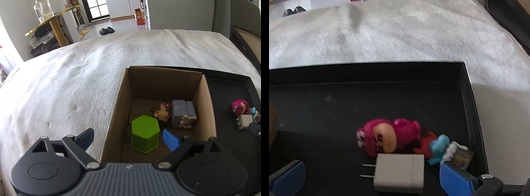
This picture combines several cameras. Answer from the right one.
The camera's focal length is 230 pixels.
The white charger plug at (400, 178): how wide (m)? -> 0.044 m
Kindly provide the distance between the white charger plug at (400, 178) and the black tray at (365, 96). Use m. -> 0.137 m
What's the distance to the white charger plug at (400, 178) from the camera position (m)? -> 0.192 m
